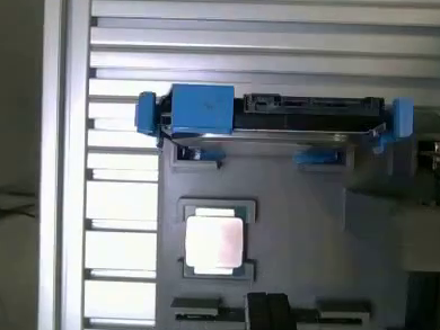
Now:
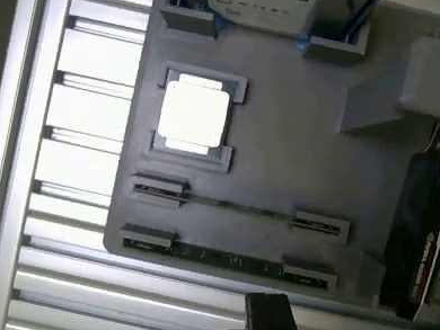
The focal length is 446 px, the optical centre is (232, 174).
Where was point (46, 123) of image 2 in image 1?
[85, 266]
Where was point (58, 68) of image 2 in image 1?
[86, 216]
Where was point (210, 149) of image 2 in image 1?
[234, 269]
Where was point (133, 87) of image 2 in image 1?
[156, 222]
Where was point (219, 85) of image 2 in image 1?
[231, 212]
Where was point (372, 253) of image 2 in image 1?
out of view
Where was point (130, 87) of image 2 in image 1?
[152, 221]
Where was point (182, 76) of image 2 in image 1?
[198, 210]
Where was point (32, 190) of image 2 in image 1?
[83, 327]
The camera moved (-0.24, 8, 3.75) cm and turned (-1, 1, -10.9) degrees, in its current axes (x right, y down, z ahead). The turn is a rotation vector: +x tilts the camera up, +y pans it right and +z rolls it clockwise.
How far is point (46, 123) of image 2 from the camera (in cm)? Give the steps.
Match in image 1: (85, 266)
Lens distortion: small
With the camera's turn undone = (85, 266) rotated by (1, -1, 10.9) degrees = (63, 228)
Disparity in y = 228 - 123 = 105 px
Pixels from centre = 228 - 174 = 54 px
Depth = (focal length * move down - pixels from centre * move ahead) / disparity = (446 * 8 - 54 * 3.75) / 105 = (3568 - 202.5) / 105 = 3365.5 / 105 = 32.1 cm
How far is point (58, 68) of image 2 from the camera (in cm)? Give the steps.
Match in image 1: (86, 216)
Lens distortion: small
With the camera's turn undone = (86, 216) rotated by (1, -1, 10.9) degrees = (73, 179)
Disparity in y = 179 - 68 = 111 px
Pixels from centre = 179 - 174 = 5 px
Depth = (focal length * move down - pixels from centre * move ahead) / disparity = (446 * 8 - 5 * 3.75) / 111 = (3568 - 18.75) / 111 = 3549.25 / 111 = 32.0 cm
